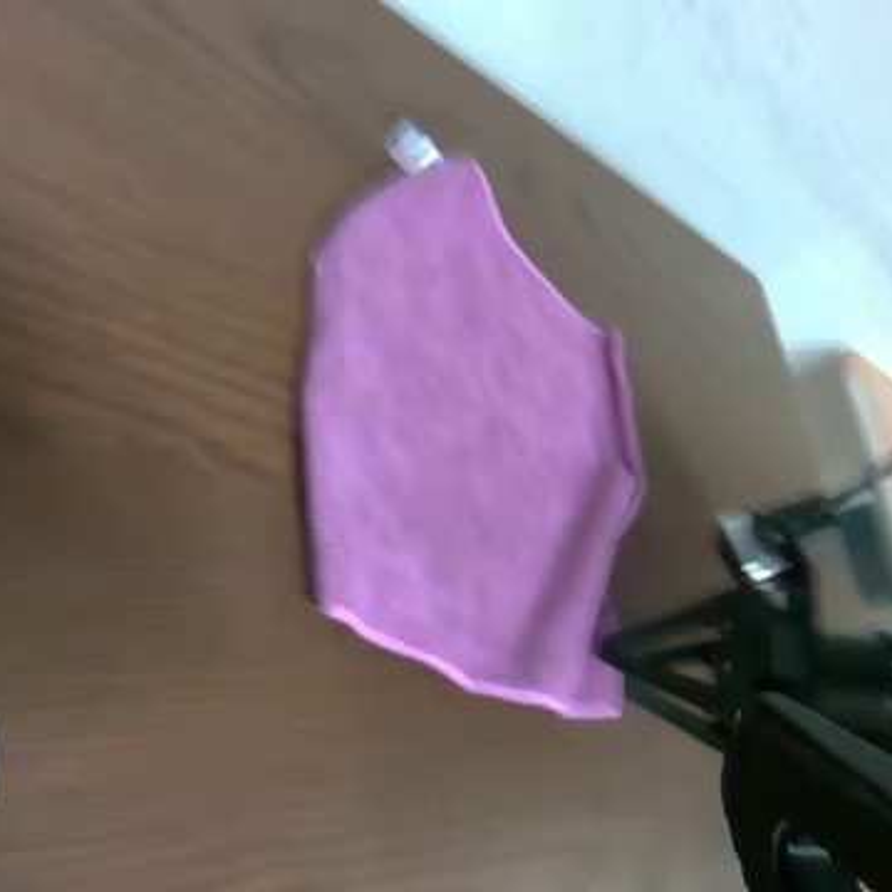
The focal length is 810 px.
Ignoring left-right and up-down, how far ahead of the fingers along the approach axis is the purple terry cloth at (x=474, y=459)? Report lengths in centimetres.
32.7 centimetres
Side of the purple terry cloth with respect to the end effector: left or right?
right
